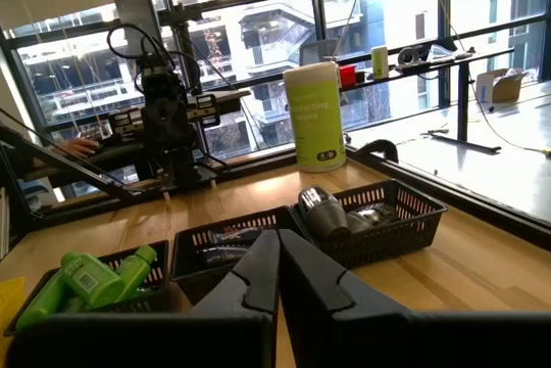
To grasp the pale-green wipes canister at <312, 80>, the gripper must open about 0.096 m.
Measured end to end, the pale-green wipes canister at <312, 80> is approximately 0.209 m.
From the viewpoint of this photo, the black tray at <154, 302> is 0.327 m away.
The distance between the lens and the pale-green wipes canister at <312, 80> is 0.622 m.
